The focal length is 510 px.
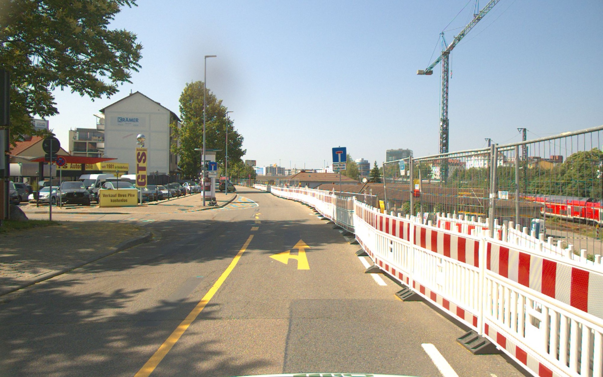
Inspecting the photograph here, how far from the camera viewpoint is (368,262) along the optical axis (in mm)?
10203

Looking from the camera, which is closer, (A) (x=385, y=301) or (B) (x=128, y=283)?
(A) (x=385, y=301)

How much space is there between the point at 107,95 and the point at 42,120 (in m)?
2.37

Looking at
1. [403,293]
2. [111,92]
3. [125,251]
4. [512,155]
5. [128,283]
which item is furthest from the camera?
[111,92]

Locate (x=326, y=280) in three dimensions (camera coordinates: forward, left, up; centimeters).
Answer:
(845, -33, -150)

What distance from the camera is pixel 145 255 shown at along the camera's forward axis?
11.9m

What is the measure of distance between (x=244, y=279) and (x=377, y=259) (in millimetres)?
2482

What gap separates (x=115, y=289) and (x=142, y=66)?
1225cm

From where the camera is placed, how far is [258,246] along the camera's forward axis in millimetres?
12970

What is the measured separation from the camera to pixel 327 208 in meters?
21.6

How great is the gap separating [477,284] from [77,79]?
56.8 ft

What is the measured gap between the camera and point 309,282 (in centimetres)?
821

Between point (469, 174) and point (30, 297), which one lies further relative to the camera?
point (30, 297)

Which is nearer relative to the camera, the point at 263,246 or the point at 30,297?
the point at 30,297

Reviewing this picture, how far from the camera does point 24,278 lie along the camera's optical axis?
28.6 feet

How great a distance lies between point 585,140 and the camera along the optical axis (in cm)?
417

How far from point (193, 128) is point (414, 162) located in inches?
2906

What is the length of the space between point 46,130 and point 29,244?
33.0 feet

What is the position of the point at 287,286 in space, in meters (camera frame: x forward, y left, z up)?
(7.98, 0.30, -1.51)

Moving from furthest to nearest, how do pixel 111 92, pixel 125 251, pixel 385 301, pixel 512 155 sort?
1. pixel 111 92
2. pixel 125 251
3. pixel 385 301
4. pixel 512 155

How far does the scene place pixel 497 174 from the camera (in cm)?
600

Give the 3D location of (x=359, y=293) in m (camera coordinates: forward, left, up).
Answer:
(7.38, -0.77, -1.49)

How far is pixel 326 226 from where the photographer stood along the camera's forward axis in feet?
61.0
